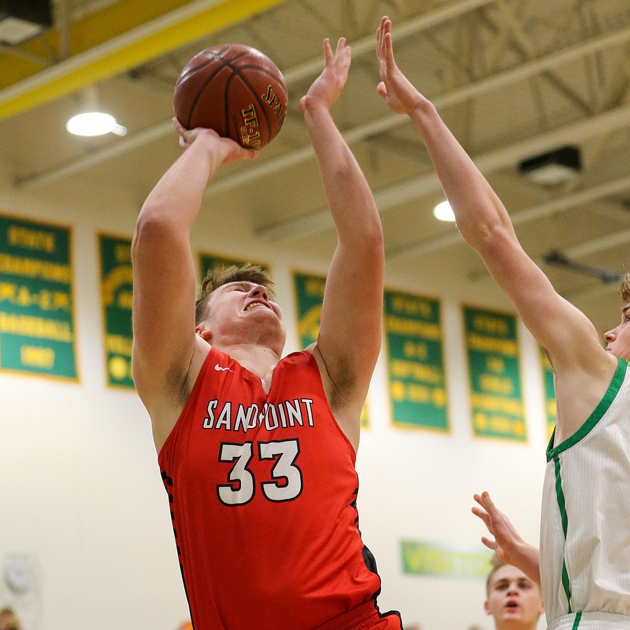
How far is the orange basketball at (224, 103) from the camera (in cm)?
393.4
